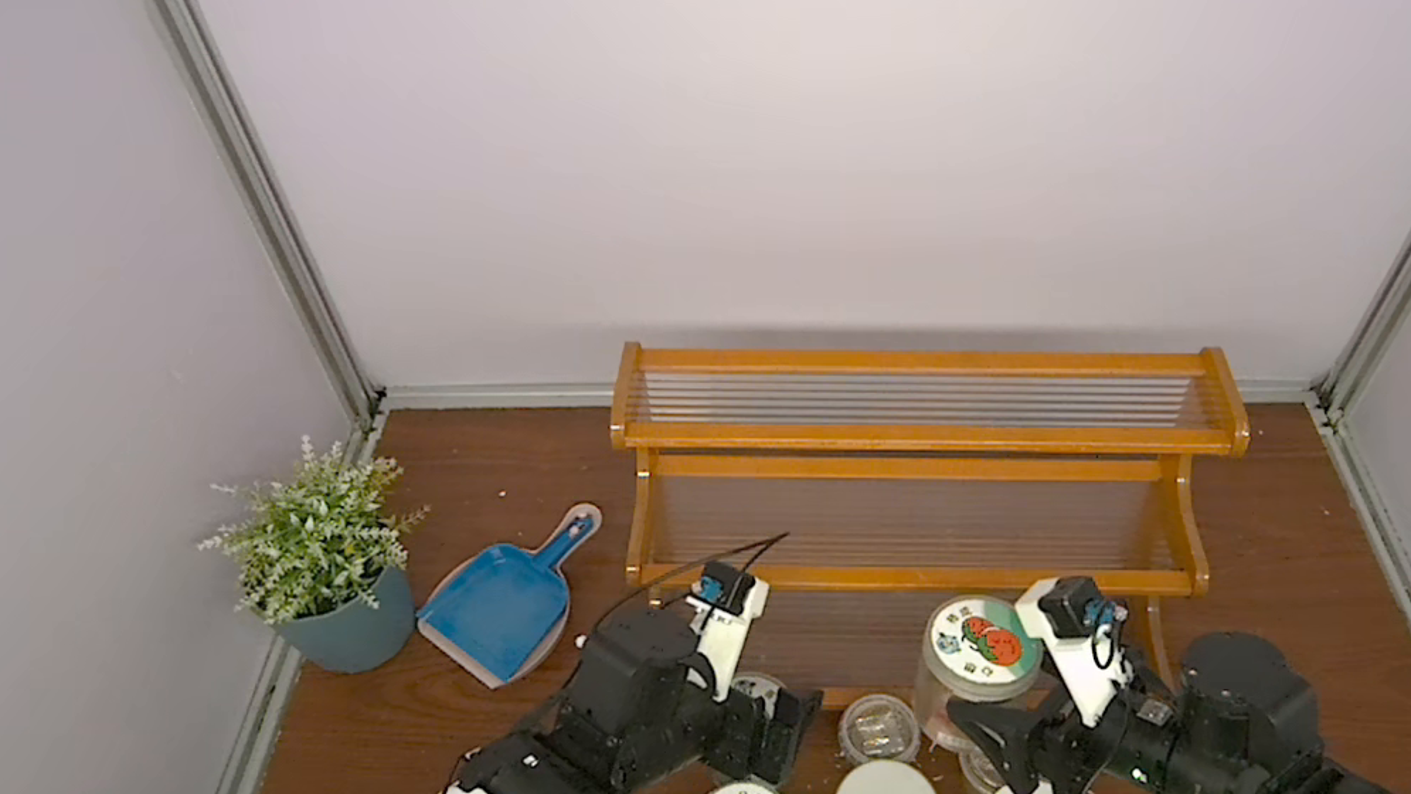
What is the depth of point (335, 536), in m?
0.906
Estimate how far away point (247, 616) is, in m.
0.893
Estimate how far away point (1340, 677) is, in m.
0.996
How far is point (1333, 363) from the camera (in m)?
1.242
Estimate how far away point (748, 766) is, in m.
0.725
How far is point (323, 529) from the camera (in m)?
0.891
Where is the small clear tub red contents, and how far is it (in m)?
(876, 726), 0.893 m
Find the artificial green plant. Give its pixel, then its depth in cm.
(316, 536), 89.0 cm
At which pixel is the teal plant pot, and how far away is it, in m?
(363, 634), 0.915 m
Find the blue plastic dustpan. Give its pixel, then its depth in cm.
(499, 610), 104.8 cm
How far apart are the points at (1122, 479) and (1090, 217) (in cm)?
29.4
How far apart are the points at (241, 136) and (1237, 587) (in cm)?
110.3
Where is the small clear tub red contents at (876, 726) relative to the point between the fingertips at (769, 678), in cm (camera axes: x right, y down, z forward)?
9.1, 5.5, 6.8
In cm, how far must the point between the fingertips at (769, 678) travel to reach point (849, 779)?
10.3
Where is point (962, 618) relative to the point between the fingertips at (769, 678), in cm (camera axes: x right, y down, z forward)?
14.2, -5.8, -7.8
